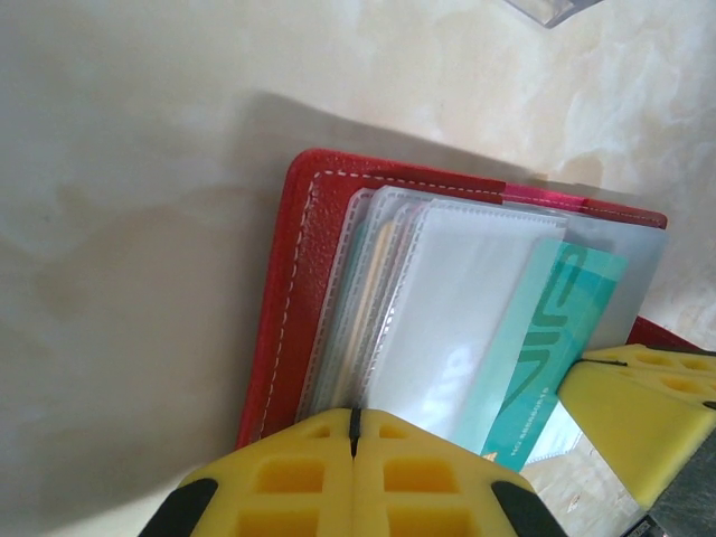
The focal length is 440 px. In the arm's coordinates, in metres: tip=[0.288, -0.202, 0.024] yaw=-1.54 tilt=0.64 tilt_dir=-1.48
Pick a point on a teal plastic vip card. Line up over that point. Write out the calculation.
Teal plastic vip card: at (548, 337)
Spot straight below the gripper: (323, 401)
Offset right in the image ≈ 0.066 m
Offset up in the image ≈ 0.001 m
Image right, in the arm's axes = (cos(yaw), sin(yaw)) = (cos(-1.54), sin(-1.54)) = (0.031, -1.000)
Image up, in the arm's axes = (-sin(yaw), cos(yaw)) = (1.000, 0.031)
Move = offset right × image right + offset up × image up = 0.066 × (0.031, -1.000) + 0.001 × (1.000, 0.031) = (0.003, -0.066) m
Target = tip + move = (0.288, -0.202) + (0.003, -0.066) = (0.291, -0.268) m
Length of the move = √(0.003² + (-0.066)²) = 0.066 m
Lined up before moving (within 0.02 m)? 0.066 ≥ 0.02, so no
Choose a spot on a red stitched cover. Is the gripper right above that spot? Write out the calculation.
Red stitched cover: at (293, 291)
Spot straight below the gripper: (323, 401)
Offset right in the image ≈ -0.011 m
Offset up in the image ≈ 0.035 m
Image right, in the arm's axes = (cos(yaw), sin(yaw)) = (cos(-1.54), sin(-1.54)) = (0.031, -1.000)
Image up, in the arm's axes = (-sin(yaw), cos(yaw)) = (1.000, 0.031)
Move = offset right × image right + offset up × image up = -0.011 × (0.031, -1.000) + 0.035 × (1.000, 0.031) = (0.035, 0.012) m
Target = tip + move = (0.288, -0.202) + (0.035, 0.012) = (0.323, -0.190) m
Length of the move = √(0.035² + 0.012²) = 0.037 m
Lined up (within 0.02 m)? 0.037 ≥ 0.02, so no
